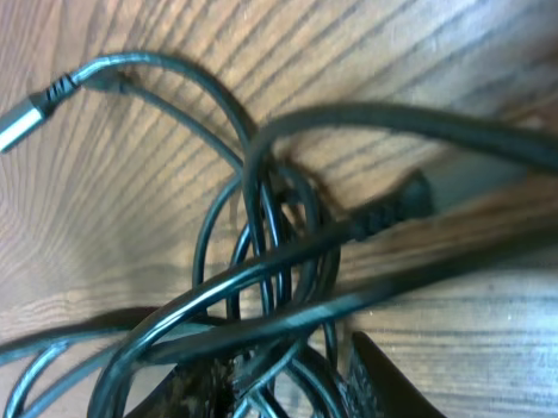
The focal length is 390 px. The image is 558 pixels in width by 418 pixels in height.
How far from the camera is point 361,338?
8.5 cm

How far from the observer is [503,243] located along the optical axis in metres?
0.089

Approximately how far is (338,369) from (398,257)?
0.183 ft

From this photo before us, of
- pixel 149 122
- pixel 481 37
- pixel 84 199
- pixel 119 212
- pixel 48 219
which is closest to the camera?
pixel 481 37

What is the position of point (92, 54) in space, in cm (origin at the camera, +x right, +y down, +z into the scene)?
(-8.1, -6.8, 17.1)

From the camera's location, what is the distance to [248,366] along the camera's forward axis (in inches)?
4.25

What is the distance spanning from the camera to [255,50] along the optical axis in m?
0.114

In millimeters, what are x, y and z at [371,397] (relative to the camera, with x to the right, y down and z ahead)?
(17, 35, 72)

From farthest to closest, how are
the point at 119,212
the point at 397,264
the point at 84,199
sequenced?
the point at 84,199 > the point at 119,212 > the point at 397,264

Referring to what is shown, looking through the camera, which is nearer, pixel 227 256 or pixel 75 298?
pixel 227 256

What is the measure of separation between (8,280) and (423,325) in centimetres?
52.2

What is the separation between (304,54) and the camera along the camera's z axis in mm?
104

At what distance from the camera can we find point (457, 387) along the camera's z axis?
114mm

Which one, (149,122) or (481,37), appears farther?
(149,122)

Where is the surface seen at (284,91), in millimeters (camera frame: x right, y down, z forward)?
(2, -35, 113)

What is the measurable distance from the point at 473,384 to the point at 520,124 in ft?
0.248

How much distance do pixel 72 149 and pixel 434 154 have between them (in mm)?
201

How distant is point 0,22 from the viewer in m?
0.217

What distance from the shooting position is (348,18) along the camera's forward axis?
3.66 inches

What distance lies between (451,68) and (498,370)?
0.081 m

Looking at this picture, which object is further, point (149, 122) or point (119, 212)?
point (119, 212)

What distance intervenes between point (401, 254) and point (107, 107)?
0.478ft

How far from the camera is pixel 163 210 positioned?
182 mm
